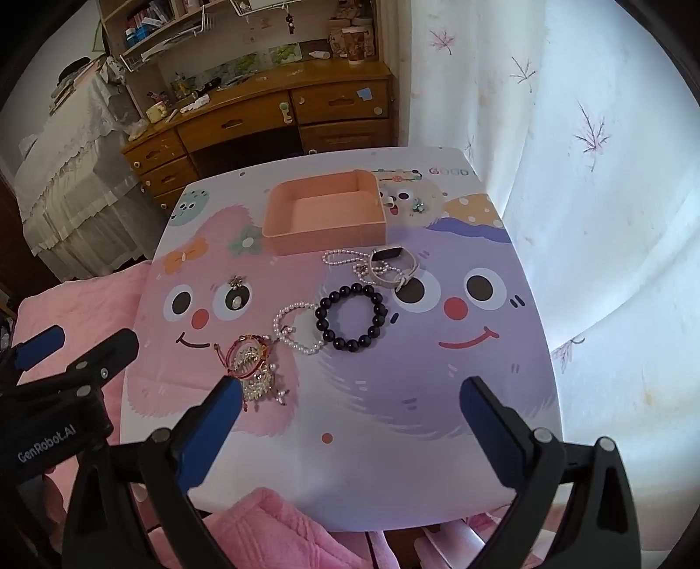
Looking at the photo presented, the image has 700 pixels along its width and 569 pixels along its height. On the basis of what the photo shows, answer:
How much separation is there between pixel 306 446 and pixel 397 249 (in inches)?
10.93

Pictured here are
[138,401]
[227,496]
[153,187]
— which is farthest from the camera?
[153,187]

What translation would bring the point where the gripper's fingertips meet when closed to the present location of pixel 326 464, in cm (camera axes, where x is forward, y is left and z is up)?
(13.3, 2.9, -14.8)

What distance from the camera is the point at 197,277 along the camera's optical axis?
397mm

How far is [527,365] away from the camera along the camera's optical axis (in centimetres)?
28.7

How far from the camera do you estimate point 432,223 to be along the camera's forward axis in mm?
401

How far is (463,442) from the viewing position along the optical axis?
25.8cm

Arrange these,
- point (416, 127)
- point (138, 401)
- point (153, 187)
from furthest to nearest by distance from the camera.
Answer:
point (153, 187) > point (416, 127) > point (138, 401)

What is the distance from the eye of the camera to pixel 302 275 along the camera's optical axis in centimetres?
37.8

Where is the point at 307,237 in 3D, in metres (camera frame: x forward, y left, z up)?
(0.362, 0.061, 0.090)

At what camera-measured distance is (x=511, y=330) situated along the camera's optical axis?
1.021 ft

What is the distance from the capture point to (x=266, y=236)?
1.174ft

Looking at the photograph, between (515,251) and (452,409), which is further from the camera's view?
(515,251)

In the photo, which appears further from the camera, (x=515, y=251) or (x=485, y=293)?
(x=515, y=251)

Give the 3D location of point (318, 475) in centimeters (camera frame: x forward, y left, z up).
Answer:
(25.6, 3.8, -19.8)

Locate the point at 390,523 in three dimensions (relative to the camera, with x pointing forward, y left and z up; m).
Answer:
(0.222, -0.043, -0.250)

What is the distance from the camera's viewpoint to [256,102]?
27.87 inches

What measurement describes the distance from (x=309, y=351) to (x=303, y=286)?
0.097m

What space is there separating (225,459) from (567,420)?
446mm

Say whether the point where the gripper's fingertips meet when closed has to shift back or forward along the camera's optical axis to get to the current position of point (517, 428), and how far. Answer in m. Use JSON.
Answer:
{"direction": "back", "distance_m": 0.060}

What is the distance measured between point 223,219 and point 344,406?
402 millimetres

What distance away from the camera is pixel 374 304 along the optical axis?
0.341 m

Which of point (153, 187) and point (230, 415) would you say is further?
point (153, 187)

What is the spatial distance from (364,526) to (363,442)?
0.107 meters

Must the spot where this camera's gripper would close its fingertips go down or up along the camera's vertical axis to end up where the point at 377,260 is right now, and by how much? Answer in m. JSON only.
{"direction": "up", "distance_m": 0.093}

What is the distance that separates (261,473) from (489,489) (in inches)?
10.74

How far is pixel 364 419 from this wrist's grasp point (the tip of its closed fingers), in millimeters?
182
